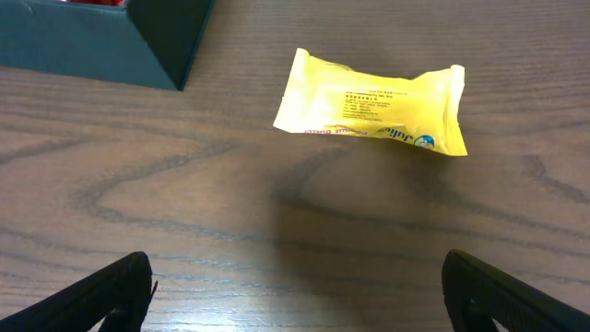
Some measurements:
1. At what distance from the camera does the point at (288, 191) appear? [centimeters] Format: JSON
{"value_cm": 20.5}
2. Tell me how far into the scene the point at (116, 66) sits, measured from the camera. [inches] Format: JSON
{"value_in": 8.4}
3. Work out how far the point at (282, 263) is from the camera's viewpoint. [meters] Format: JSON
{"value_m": 0.190}
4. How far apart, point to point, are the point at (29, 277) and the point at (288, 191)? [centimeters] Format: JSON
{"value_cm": 17.5}
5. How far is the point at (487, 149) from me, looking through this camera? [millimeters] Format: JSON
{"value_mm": 212}
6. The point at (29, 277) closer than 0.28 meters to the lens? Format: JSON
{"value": true}
